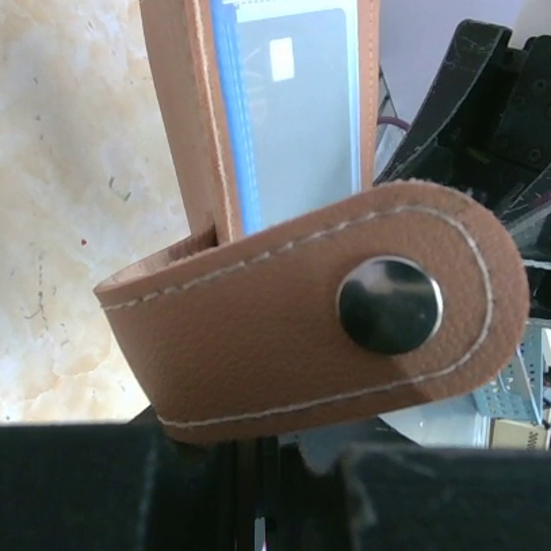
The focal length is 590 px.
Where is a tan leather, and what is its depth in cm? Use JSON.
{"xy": [249, 366], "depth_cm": 6.8}
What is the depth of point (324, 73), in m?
0.167
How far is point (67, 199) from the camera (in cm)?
27.4
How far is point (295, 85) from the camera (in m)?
0.160
